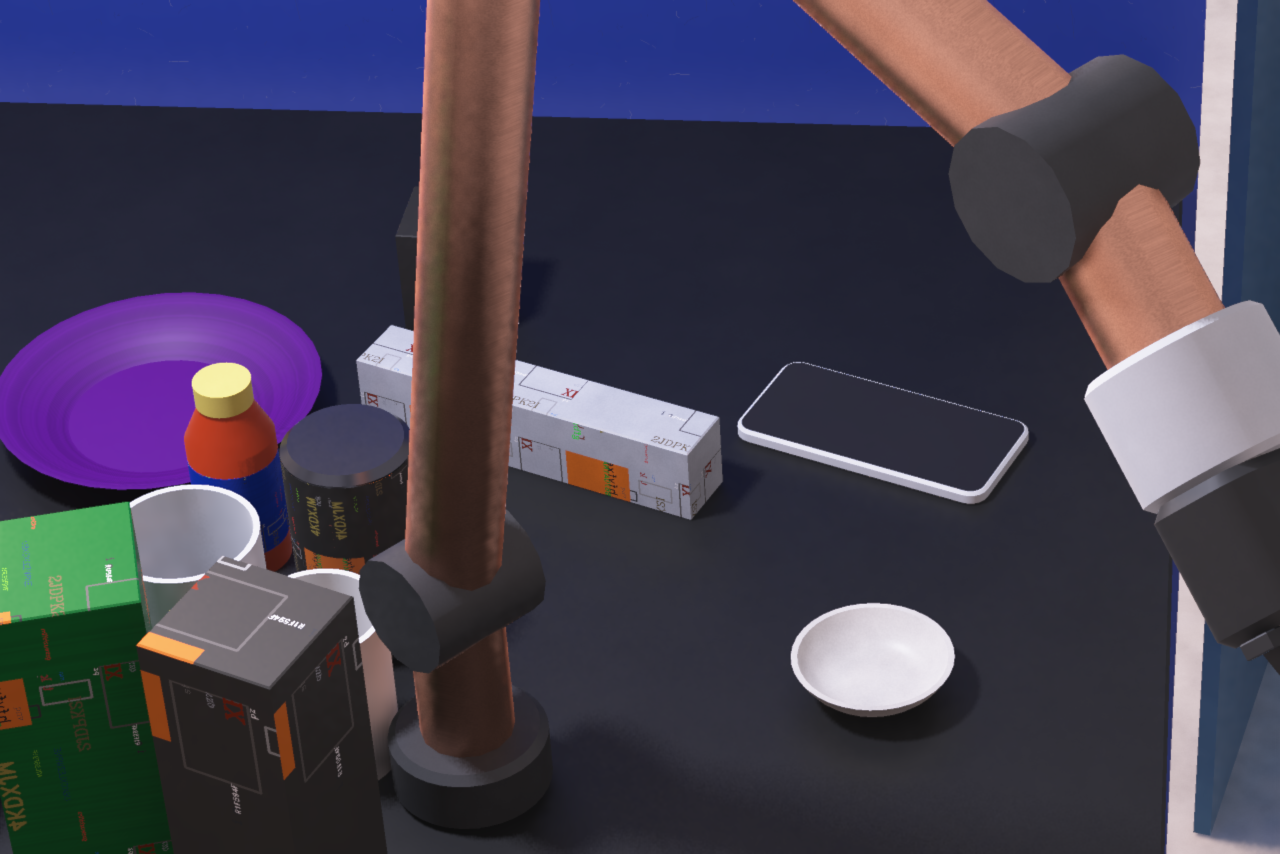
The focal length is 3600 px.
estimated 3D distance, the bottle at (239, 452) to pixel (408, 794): 0.22 meters.
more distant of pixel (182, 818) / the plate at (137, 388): The plate at (137, 388).
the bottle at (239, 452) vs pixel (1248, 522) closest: Pixel (1248, 522).
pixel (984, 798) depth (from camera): 1.72 meters.
